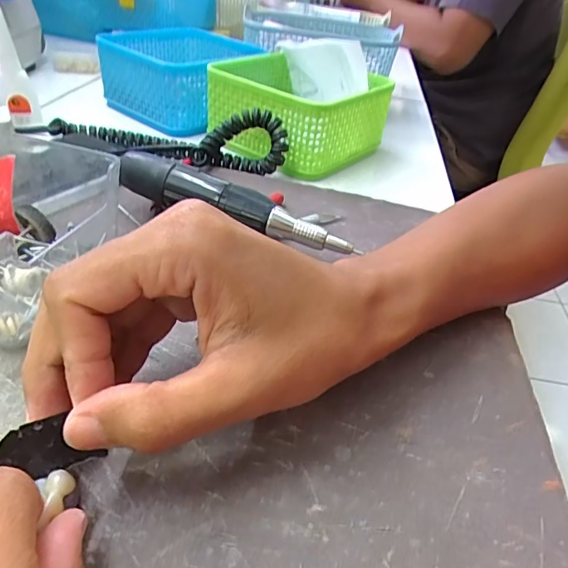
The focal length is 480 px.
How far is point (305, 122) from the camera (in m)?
0.41
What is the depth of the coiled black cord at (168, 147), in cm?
39.6
